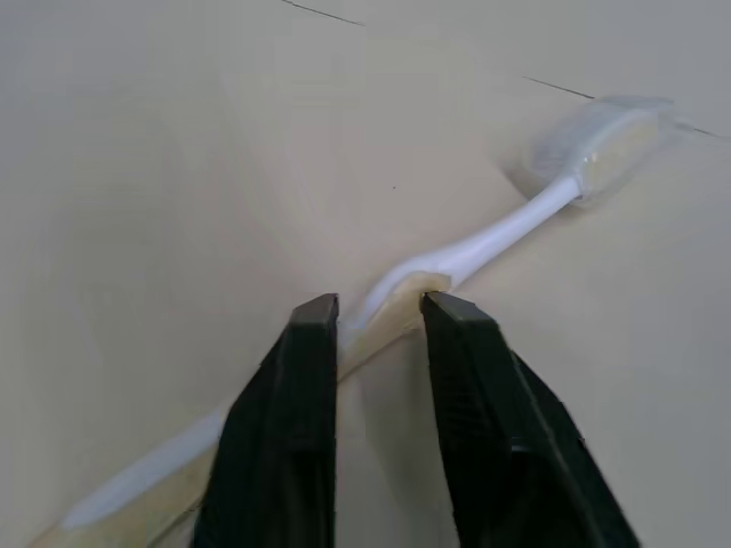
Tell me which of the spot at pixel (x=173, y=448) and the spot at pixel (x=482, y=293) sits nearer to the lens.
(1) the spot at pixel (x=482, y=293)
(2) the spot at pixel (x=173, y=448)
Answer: 2
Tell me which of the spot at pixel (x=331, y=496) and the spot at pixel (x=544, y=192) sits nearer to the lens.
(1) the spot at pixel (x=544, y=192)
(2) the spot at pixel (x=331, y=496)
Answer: 2
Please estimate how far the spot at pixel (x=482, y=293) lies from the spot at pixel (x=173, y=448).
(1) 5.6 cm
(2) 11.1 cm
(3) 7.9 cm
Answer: 3
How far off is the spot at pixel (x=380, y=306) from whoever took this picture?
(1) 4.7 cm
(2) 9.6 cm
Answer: 2
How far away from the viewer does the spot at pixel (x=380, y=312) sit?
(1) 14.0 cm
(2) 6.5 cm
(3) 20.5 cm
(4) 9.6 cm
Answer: 4
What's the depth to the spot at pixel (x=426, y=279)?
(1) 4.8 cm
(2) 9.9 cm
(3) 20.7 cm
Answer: 2
